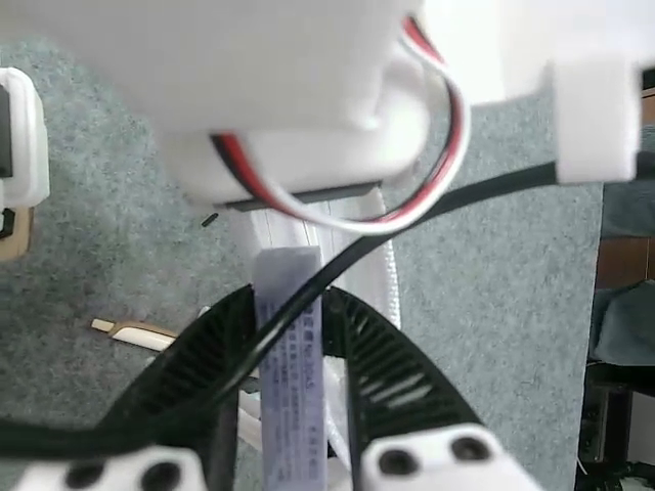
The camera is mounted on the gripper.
Hey, which is nearer the camera, pixel (237, 309) or pixel (222, 285)?
(A) pixel (222, 285) (B) pixel (237, 309)
(B)
Give the depth of pixel (121, 117) relative to the camera.
(A) 281 millimetres (B) 66 millimetres (C) 136 millimetres
(A)
Pixel (154, 213) — depth?
(A) 81 millimetres (B) 290 millimetres (C) 153 millimetres
(B)
Estimate depth: pixel (188, 367).
(A) 57 millimetres (B) 325 millimetres (C) 181 millimetres (D) 101 millimetres
(D)
How much distance lies between pixel (121, 117) and pixel (59, 351), point to point?
(A) 245 millimetres (B) 142 millimetres
(B)
camera to pixel (59, 351) distance pls
(A) 397 millimetres (B) 272 millimetres (C) 128 millimetres (D) 187 millimetres
(B)
